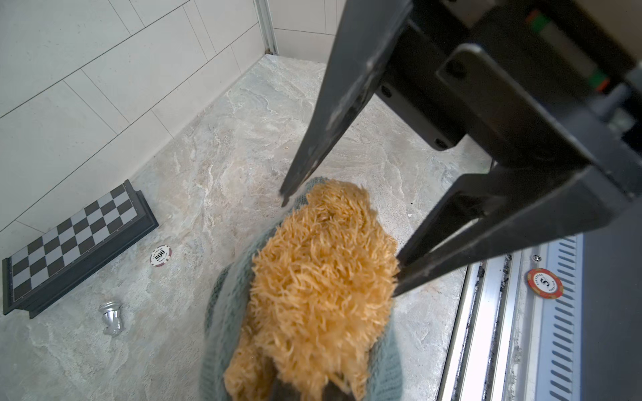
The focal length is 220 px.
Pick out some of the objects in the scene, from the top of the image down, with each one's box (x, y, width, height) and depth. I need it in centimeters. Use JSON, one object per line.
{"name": "folding chess board", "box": [2, 180, 156, 138], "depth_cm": 40.2}
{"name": "white poker chip", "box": [150, 245, 22, 22], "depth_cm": 42.6}
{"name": "red poker chip", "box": [527, 268, 36, 31], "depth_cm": 31.5}
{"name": "silver chess piece", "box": [99, 301, 25, 36], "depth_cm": 36.4}

